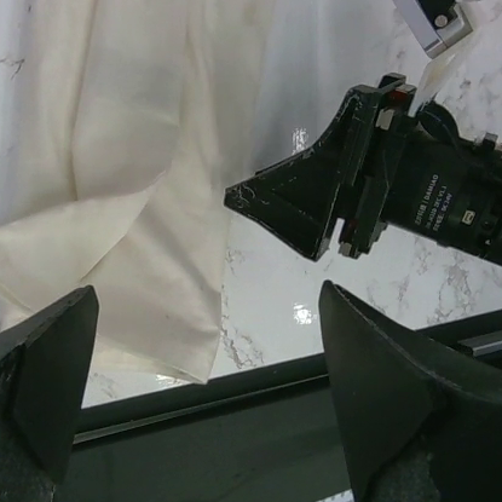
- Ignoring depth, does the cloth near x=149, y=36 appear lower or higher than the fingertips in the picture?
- Higher.
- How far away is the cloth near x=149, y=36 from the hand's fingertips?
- About 0.226 meters.
